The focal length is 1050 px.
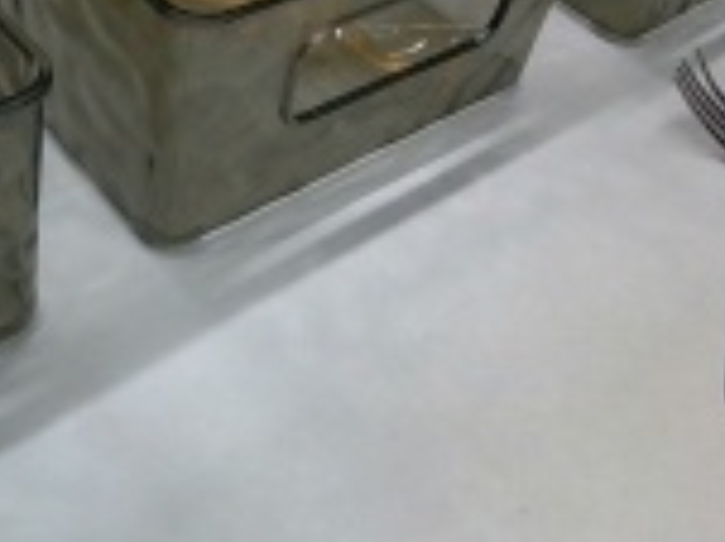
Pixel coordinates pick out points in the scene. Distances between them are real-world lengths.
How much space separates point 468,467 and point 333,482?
3.2cm

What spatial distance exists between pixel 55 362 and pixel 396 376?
3.25 inches

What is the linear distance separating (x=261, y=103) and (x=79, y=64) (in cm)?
4.9

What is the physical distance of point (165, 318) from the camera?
257 mm

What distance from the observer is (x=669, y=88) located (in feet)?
1.204

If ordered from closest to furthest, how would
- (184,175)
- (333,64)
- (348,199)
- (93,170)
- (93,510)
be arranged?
(93,510)
(184,175)
(93,170)
(348,199)
(333,64)

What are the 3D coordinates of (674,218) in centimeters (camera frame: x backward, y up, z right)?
(-32.2, 1.7, 9.3)

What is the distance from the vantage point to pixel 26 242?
0.221m

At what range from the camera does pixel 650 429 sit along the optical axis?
0.268 m

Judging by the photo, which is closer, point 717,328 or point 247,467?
point 247,467

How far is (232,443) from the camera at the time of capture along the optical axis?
9.42 inches

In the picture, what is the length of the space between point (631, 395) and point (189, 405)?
0.365ft

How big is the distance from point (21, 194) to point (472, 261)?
0.131m

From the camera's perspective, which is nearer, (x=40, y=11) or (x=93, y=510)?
(x=93, y=510)

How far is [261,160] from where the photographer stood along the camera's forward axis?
26.9cm

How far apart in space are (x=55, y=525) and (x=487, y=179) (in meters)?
0.162

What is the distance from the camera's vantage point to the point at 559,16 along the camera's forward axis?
383 mm

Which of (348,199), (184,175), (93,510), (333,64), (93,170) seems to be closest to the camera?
(93,510)

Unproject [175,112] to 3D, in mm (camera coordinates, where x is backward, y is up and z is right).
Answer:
(-234, 36, -43)

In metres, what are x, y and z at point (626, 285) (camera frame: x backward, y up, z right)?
(-0.299, -0.003, 0.072)

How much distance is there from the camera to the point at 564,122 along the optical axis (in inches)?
13.47

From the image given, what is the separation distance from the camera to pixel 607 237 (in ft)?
1.020

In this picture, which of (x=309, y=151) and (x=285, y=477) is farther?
(x=309, y=151)
